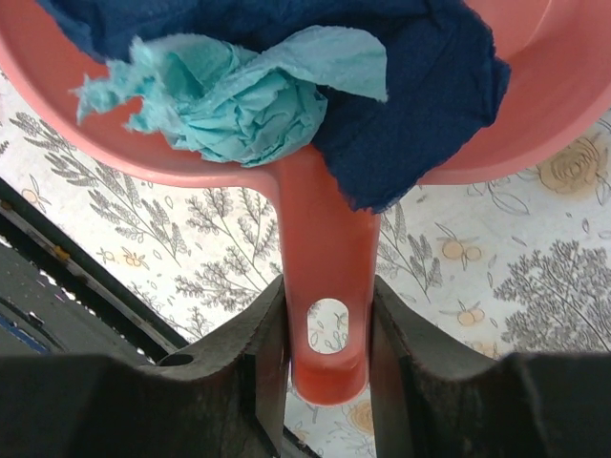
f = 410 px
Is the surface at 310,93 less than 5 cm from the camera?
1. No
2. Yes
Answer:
1.
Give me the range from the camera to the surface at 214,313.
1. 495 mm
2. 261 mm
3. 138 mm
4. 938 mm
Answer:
2.
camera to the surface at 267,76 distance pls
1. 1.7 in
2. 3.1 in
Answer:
2.
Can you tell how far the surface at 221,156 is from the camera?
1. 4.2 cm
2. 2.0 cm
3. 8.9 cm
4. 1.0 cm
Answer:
3.
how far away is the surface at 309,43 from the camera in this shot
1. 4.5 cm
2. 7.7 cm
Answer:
2.
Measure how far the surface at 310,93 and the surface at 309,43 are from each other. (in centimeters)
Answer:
1.0 cm
